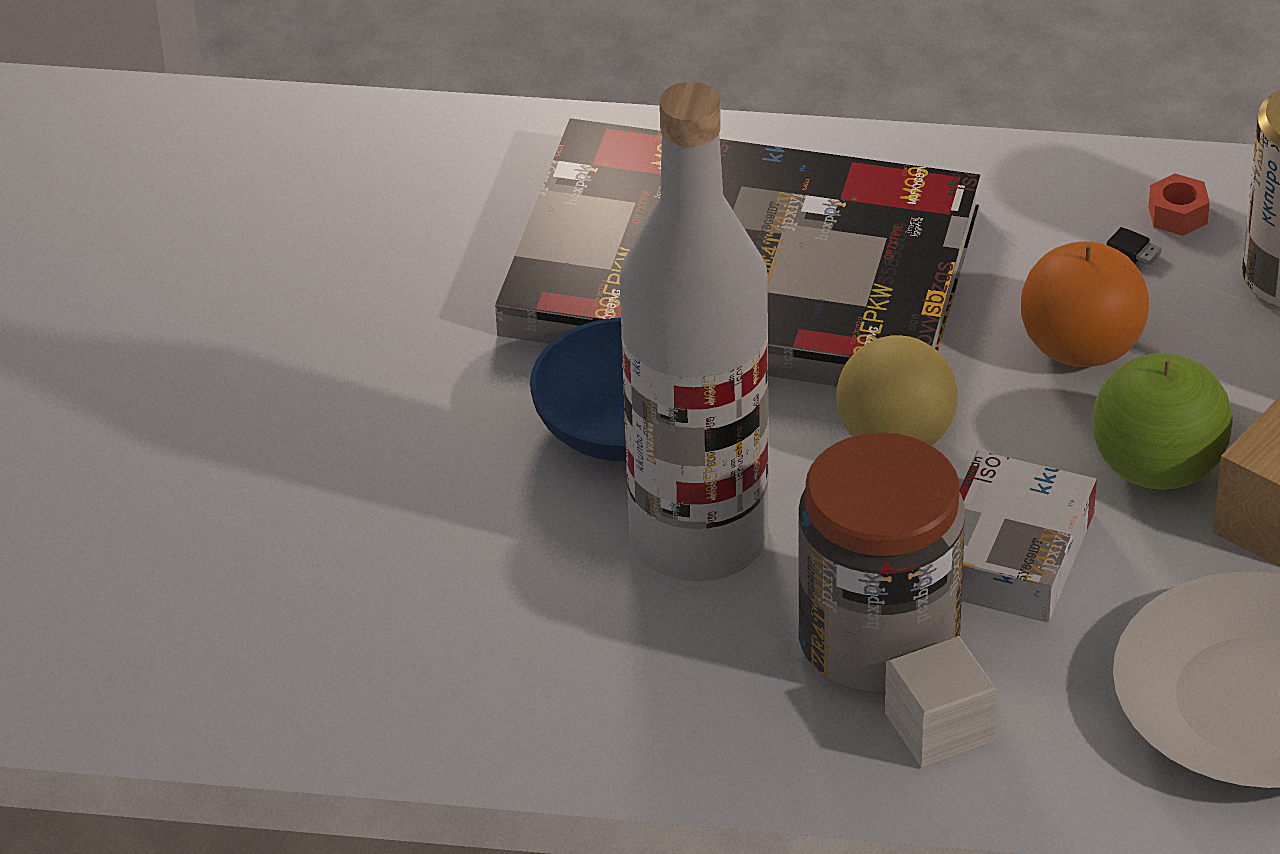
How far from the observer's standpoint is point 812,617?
2112 millimetres

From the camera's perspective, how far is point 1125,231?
2.376 metres

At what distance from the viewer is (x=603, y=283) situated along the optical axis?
2.331m

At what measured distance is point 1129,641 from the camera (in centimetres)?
212.6

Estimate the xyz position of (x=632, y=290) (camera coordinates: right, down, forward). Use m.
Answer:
(-0.004, -0.069, 2.074)

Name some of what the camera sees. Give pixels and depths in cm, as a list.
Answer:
- plug (1134, 246): 236.6 cm
- book (800, 212): 237.1 cm

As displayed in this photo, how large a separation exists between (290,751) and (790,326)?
0.397 meters

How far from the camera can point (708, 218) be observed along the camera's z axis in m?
2.045

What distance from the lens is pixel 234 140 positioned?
2.470 meters

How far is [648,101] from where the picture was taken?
3.981 m

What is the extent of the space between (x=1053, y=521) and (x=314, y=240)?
496mm

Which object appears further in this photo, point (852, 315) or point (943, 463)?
point (852, 315)

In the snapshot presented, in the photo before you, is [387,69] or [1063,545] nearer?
[1063,545]

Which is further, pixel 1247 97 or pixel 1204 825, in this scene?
pixel 1247 97

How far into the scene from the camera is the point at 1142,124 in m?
3.937

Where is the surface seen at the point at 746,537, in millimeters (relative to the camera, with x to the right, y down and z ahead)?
(57, 59, 2182)

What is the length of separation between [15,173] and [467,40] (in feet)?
5.363

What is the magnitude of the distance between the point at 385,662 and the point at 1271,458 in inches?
18.99
